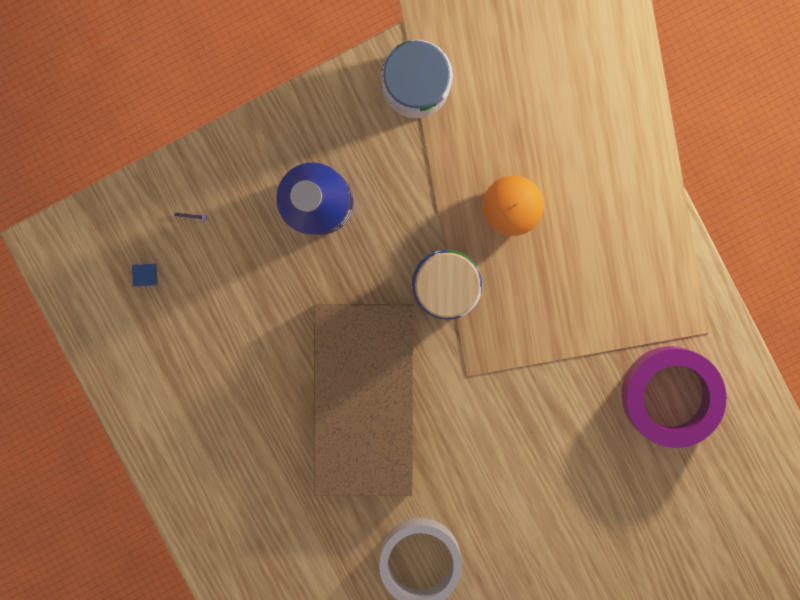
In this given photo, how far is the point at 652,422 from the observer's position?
1.834 m

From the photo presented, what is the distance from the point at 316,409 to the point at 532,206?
34.0cm

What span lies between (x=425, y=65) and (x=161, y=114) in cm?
93.8

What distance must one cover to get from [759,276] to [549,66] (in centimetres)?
86.6

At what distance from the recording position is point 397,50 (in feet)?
5.708

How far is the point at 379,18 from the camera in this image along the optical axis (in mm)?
2576

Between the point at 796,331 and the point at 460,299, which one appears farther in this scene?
the point at 796,331

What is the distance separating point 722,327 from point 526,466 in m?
0.281

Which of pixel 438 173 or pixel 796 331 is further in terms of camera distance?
pixel 796 331

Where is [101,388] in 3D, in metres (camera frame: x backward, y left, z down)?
(-1.882, 0.350, 0.104)

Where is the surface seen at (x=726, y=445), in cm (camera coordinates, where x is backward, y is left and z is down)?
(-188.3, -38.3, 17.1)

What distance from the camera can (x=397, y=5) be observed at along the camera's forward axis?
2.575m

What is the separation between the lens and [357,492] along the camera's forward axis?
185.2cm

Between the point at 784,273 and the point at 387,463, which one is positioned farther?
the point at 784,273

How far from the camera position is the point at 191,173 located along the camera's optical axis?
1872mm

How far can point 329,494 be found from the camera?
1.852 m

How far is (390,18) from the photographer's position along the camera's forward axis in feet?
8.451

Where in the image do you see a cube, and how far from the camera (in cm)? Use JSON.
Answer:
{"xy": [144, 274], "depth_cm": 185.2}
